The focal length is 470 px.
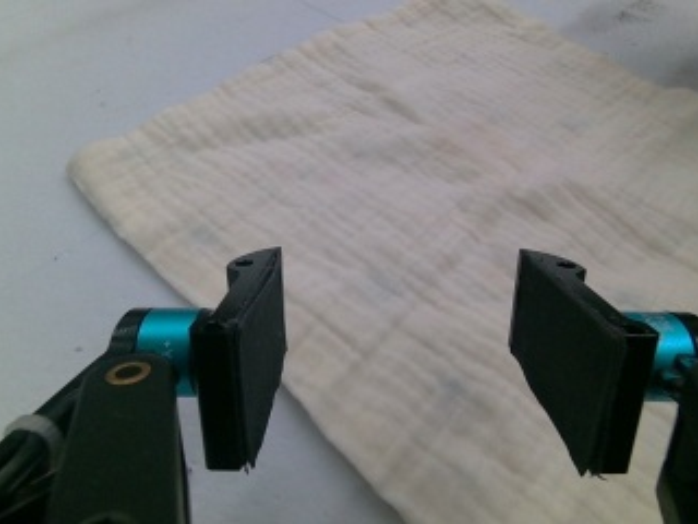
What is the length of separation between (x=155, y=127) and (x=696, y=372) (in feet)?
0.771

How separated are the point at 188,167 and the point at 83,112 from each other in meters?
0.068

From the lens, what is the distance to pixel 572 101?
281 mm

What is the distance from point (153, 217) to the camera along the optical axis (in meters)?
0.199

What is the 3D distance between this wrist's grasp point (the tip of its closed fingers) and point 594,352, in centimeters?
4.8

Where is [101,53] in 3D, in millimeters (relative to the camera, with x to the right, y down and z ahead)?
(-141, -118, 267)

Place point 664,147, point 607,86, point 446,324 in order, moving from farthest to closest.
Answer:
point 607,86
point 664,147
point 446,324

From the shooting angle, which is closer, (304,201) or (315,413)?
(315,413)

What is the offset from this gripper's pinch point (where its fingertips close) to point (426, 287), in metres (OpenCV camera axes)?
(0.020, 0.004, 0.077)

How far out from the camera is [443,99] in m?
0.274

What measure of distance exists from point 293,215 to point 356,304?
2.06 inches

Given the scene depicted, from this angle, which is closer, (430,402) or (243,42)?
(430,402)

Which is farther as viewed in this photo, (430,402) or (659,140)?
(659,140)

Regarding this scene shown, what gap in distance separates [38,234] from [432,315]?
0.160 m

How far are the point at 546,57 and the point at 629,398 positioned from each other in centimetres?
29.1

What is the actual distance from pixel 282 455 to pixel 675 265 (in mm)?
187

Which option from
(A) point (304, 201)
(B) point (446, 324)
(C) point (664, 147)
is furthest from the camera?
(C) point (664, 147)

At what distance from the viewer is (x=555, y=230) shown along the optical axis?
21.6 cm

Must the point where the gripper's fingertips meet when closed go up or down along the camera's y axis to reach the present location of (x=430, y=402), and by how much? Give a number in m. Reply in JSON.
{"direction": "down", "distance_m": 0.041}

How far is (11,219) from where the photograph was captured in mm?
192

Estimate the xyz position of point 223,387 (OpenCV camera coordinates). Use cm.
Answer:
(-1.9, 1.9, 7.2)

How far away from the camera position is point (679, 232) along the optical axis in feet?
0.727

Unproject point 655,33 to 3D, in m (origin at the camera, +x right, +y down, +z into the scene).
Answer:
(0.222, -0.166, 0.338)

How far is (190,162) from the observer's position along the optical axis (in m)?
0.220

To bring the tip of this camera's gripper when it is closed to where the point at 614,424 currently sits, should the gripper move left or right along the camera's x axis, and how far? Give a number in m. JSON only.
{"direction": "right", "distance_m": 0.029}

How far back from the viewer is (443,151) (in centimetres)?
24.5

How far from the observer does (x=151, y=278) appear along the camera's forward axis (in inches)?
7.12
